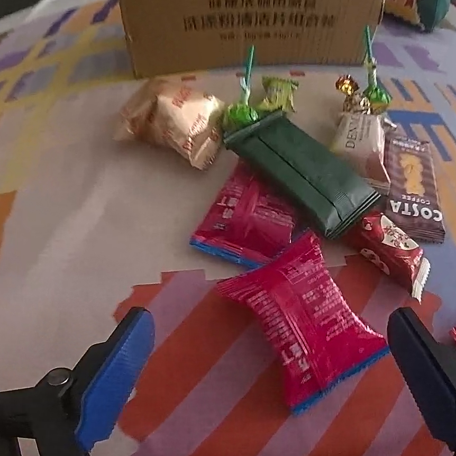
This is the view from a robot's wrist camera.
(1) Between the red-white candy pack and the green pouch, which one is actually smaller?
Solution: The red-white candy pack
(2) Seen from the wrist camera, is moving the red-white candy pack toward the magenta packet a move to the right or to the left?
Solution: Left
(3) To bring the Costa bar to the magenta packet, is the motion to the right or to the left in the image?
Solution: Left
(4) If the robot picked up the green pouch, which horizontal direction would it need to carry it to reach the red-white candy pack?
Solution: Right
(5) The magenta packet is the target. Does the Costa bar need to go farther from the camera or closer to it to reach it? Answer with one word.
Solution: Closer
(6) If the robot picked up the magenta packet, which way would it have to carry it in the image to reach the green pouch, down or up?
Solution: Up
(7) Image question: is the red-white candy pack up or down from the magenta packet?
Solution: Up
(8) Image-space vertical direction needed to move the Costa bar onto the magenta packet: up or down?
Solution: Down
